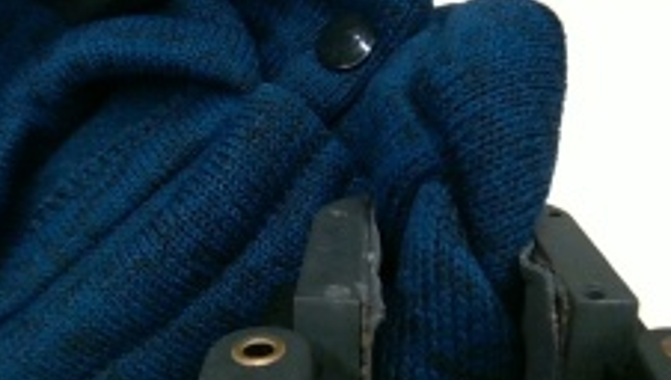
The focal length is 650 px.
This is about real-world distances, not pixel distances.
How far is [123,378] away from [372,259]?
0.044m

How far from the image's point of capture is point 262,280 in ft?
0.330

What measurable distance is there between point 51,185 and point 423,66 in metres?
0.077

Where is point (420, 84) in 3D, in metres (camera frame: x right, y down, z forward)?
(0.012, -0.015, 0.093)

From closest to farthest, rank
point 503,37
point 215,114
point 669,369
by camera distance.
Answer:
point 669,369 → point 503,37 → point 215,114

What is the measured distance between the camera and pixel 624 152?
20.8 centimetres

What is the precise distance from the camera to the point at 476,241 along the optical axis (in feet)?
0.275

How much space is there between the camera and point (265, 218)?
10.6 cm

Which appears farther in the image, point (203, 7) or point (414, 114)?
point (203, 7)

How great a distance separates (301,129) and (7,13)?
8.0cm

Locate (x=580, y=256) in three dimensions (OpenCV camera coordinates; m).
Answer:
(0.031, 0.008, 0.079)

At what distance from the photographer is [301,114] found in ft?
0.363

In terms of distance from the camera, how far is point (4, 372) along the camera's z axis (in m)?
0.107

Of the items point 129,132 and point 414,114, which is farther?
point 129,132

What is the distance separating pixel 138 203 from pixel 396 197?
48mm

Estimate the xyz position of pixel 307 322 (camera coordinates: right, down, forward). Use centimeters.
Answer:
(-0.3, 1.5, 7.2)

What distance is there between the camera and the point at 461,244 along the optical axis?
0.273ft

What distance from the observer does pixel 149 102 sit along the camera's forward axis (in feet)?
0.397

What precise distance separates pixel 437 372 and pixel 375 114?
4.0 centimetres

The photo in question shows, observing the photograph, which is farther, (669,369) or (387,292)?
(387,292)

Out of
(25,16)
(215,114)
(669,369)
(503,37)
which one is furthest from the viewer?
(25,16)

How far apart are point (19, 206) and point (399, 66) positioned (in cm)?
8.1

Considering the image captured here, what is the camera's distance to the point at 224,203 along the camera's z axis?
0.334 ft
